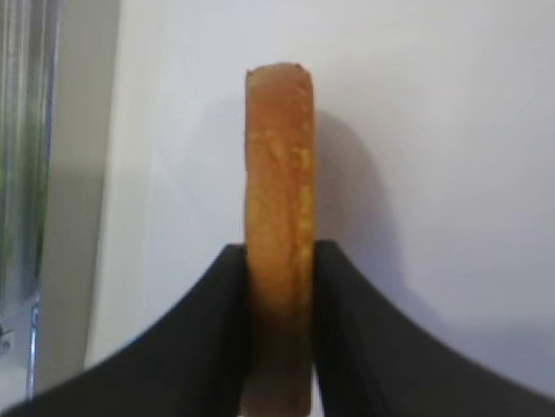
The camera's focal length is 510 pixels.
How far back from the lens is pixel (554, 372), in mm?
about 180 millimeters
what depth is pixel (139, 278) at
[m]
about 0.224 meters
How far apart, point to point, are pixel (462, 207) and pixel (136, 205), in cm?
about 12.8 centimeters
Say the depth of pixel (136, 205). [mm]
about 216 millimeters
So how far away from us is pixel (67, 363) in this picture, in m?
about 0.239 meters
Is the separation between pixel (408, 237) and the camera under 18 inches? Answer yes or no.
yes
